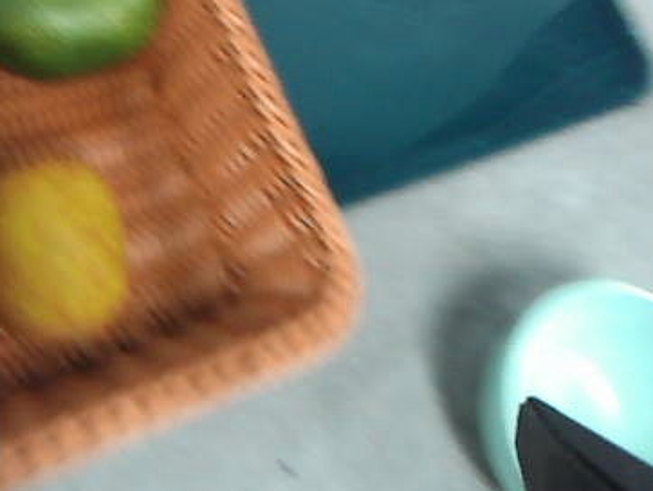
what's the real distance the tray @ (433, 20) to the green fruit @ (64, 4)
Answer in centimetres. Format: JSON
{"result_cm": 21}
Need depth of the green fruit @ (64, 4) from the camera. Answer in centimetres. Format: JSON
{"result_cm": 32}
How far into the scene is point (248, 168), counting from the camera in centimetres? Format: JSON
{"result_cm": 34}
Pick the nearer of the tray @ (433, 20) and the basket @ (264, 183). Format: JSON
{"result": "basket"}
